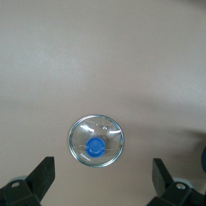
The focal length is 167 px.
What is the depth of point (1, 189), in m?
0.108
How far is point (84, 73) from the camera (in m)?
0.500
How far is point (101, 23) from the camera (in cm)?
48.5
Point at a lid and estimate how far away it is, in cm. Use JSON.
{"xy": [95, 141], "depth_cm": 47.9}
